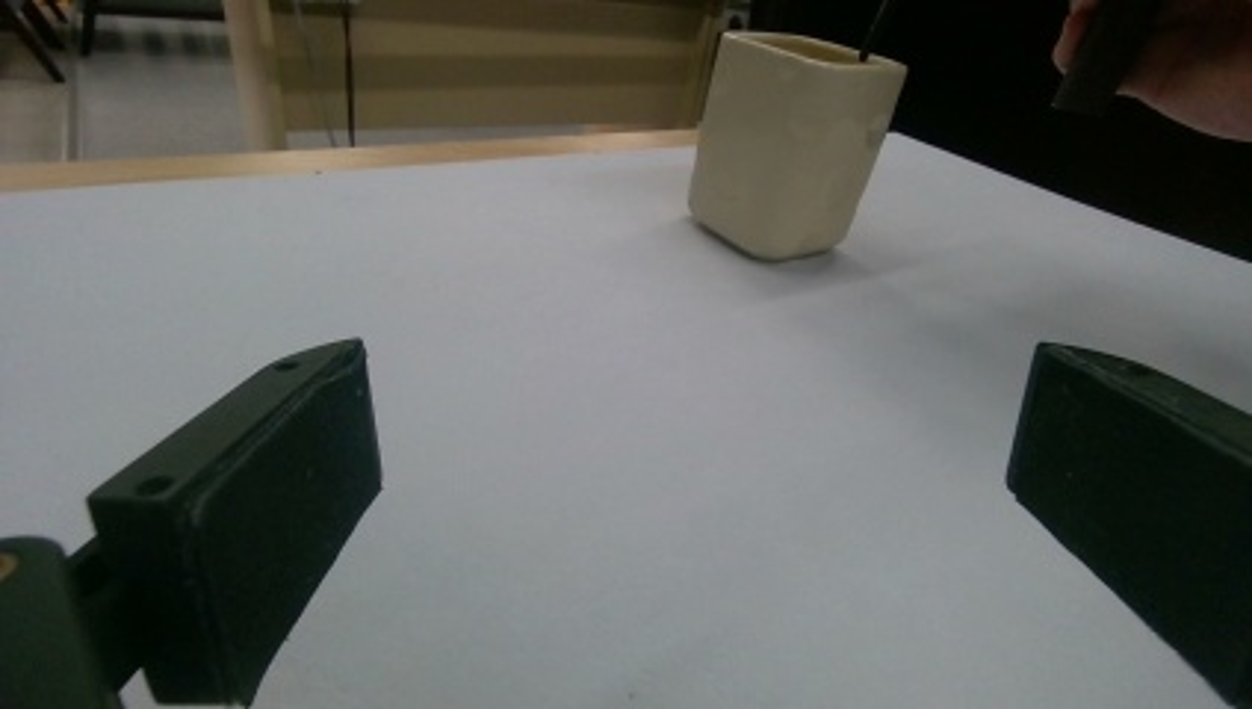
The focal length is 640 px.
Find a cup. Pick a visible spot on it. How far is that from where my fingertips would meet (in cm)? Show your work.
Where the fingertips would meet: pixel (683, 366), depth ≈ 11.2 cm
Cup: pixel (801, 98), depth ≈ 31.2 cm
Ahead = object depth − fingertip depth = 31.2 − 11.2 = 20.0 cm
Right of the fingertips ≈ 7.6 cm
Down from the fingertips ≈ -12.7 cm
Total distance = √(ahead² + right² + down²) = √(20.0² + 7.6² + (-12.7)²) = 24.9 cm
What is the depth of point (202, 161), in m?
0.416
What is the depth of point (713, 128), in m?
0.359
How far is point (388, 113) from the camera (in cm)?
151.9
